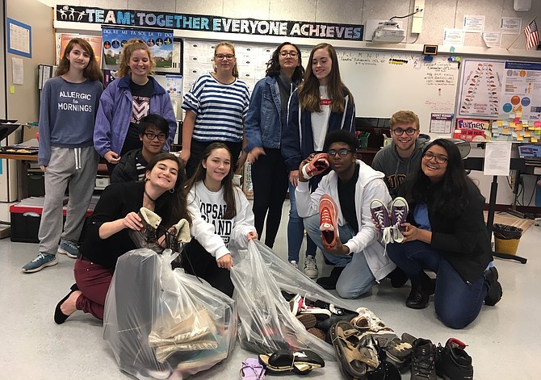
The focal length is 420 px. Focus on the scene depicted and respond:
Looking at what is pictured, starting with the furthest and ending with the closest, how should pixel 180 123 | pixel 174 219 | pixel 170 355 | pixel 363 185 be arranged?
pixel 180 123 > pixel 363 185 > pixel 174 219 > pixel 170 355

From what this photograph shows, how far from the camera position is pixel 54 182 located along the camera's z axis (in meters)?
2.78

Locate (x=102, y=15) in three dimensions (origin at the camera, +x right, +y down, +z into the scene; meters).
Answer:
(-2.06, -2.13, 5.14)

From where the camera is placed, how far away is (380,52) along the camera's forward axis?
5.33 meters

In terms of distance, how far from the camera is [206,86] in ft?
9.09

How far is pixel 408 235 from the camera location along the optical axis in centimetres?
225

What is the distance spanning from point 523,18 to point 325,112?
4.26 m

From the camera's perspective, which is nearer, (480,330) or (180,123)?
(480,330)

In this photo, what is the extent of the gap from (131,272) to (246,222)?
0.79m

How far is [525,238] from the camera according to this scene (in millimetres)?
4355

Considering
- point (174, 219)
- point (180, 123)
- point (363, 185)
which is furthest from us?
point (180, 123)

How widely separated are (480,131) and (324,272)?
3.70m

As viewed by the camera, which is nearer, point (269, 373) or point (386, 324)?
point (269, 373)

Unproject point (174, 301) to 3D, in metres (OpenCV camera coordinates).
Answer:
(-0.38, 0.44, 1.67)

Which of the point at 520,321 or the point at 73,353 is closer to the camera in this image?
the point at 73,353

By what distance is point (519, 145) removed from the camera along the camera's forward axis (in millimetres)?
5492

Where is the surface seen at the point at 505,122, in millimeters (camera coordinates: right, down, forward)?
(3076, -886, 5488)

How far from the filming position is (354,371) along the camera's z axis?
166cm

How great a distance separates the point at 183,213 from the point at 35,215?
72.9 inches

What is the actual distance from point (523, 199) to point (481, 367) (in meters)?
4.51

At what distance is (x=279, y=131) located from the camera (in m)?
2.84

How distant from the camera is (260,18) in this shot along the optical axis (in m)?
5.27

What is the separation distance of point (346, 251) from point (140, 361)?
48.4 inches
